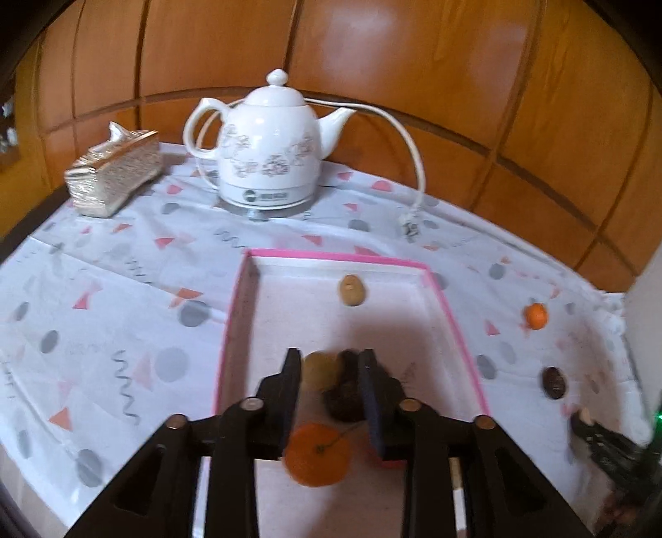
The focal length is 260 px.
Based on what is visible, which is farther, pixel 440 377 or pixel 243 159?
pixel 243 159

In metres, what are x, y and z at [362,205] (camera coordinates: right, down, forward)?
(0.054, -0.132, 0.392)

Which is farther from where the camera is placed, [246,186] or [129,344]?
[246,186]

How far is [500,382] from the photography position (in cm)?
20.5

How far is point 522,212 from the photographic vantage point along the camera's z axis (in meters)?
0.392

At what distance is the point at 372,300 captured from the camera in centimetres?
24.8

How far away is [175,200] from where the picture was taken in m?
0.322

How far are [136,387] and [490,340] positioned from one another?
1.147ft

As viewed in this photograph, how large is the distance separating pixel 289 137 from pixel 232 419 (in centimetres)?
29.3

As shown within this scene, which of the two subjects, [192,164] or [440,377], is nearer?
[440,377]

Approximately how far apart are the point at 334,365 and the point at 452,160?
40.6 cm

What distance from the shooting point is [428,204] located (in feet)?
1.333

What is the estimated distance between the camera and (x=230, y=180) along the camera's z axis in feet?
0.950

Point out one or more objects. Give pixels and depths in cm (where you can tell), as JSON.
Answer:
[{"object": "dark fruit", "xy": [346, 402], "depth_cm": 15.0}, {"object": "kettle", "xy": [269, 149], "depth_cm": 26.0}, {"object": "pink tray", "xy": [339, 258], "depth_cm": 25.0}, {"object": "orange", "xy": [317, 455], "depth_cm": 11.4}, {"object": "tissue box", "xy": [112, 174]}]

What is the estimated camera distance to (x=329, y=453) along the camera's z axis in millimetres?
116

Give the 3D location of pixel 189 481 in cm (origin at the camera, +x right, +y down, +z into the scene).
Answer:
(-3.9, 5.3, 4.7)

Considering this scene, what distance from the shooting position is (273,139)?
0.255 m
